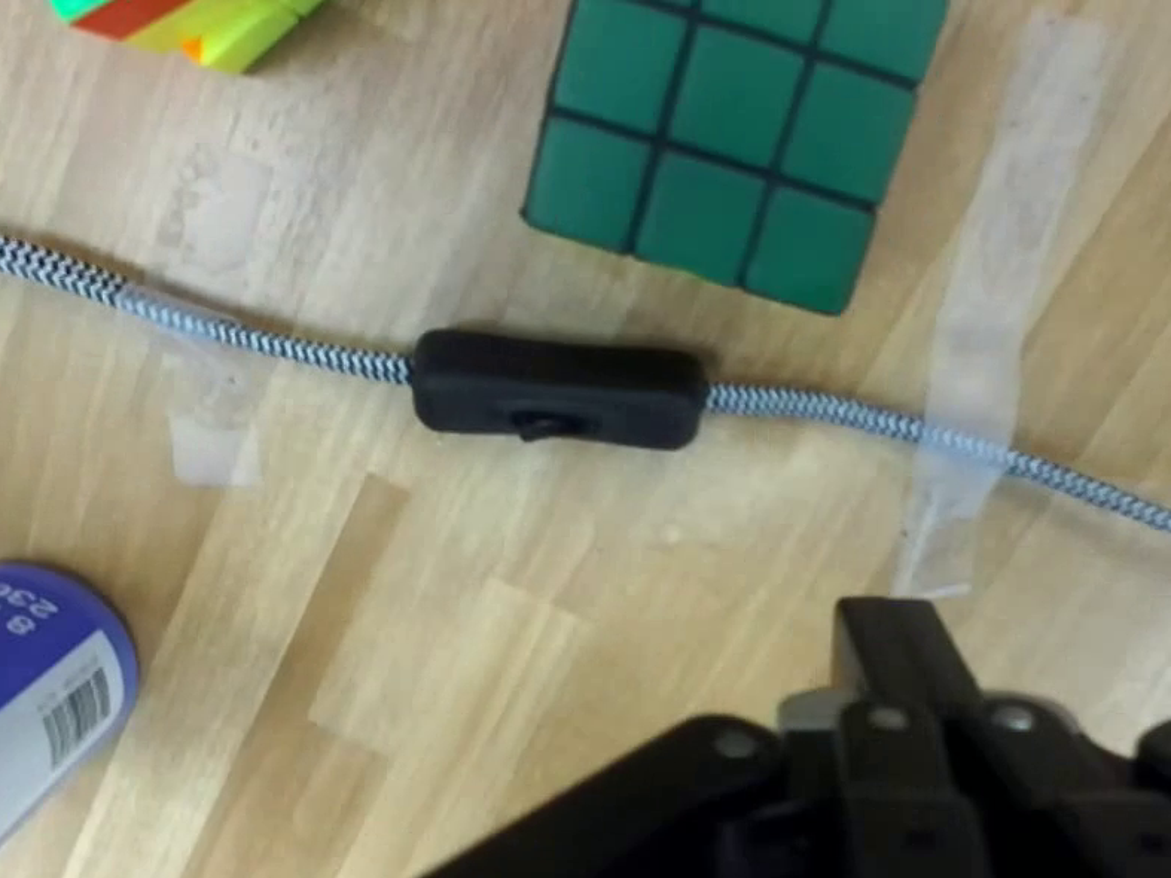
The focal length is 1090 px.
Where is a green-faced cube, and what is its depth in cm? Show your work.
Position in the image: (728, 134)
Edges: (559, 61), (894, 160)
Size in pixels = √((894 - 559)² + (160 - 61)²) = 349 px
Actual size ≈ 5.3 cm
Depth = focal length · actual size / size in pixels = 1090 · 5.3 / 349 = 16.6 cm
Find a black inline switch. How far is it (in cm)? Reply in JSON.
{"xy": [557, 390], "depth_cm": 21.6}
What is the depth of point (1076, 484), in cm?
24.3
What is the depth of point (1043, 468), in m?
0.24
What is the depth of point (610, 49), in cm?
16.3
